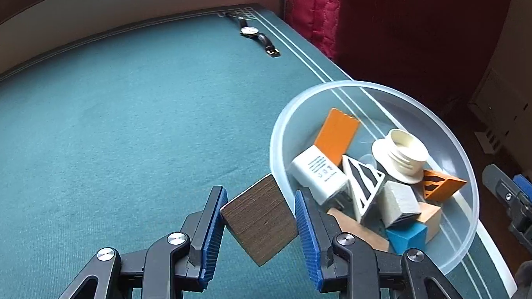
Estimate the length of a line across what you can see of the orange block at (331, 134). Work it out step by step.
Real span ~ 2.9 cm
Opposite edges: (320, 129), (349, 143)
Span in pixels = sqrt((349 - 320)**2 + (143 - 129)**2) = 32 px
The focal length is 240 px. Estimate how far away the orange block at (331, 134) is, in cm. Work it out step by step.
Depth = focal length * real span / span in pixels = 240 * 2.9 / 32 = 21.8 cm
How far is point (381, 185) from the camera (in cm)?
17.0
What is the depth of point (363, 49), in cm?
38.3
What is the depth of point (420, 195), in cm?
20.3
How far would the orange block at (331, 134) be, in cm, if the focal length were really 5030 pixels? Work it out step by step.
Depth = focal length * real span / span in pixels = 5030 * 2.9 / 32 = 455.8 cm
